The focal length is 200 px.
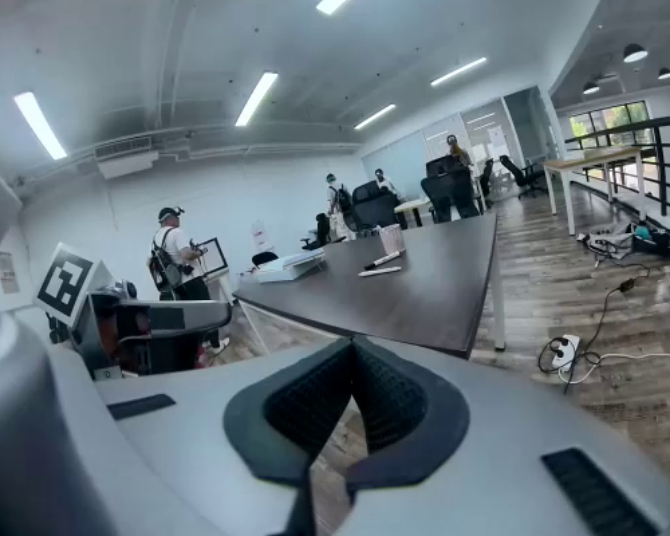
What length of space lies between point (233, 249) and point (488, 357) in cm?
427.0

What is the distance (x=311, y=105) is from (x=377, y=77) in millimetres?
1776

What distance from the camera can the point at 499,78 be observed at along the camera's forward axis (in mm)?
2444

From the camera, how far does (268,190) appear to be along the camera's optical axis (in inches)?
172.00

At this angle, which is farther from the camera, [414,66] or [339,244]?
[414,66]

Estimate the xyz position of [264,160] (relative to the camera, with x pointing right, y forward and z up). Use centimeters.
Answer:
(-173.2, 431.4, 251.0)

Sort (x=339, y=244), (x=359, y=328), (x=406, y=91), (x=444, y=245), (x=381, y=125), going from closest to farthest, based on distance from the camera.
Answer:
(x=359, y=328)
(x=444, y=245)
(x=339, y=244)
(x=406, y=91)
(x=381, y=125)

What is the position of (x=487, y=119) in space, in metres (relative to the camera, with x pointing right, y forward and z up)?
(3.514, 3.154, 3.359)

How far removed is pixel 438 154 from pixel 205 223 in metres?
5.696

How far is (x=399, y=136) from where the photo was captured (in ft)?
15.651

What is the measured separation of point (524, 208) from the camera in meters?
2.646

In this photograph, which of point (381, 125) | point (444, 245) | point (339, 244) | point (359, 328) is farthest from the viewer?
point (381, 125)

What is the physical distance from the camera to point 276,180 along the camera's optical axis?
4.475 meters

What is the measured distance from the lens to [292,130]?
14.295 feet

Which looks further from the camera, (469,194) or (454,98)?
(454,98)

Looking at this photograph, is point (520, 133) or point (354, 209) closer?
point (354, 209)

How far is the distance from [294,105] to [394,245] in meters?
5.063

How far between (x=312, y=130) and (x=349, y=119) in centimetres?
134.2

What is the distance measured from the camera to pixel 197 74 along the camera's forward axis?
2.013m

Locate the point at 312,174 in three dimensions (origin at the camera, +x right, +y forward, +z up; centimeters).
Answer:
(-62.4, 500.8, 244.7)

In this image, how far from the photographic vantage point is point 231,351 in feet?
7.445

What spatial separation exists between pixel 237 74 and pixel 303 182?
2.850 m

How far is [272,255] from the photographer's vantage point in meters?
3.082
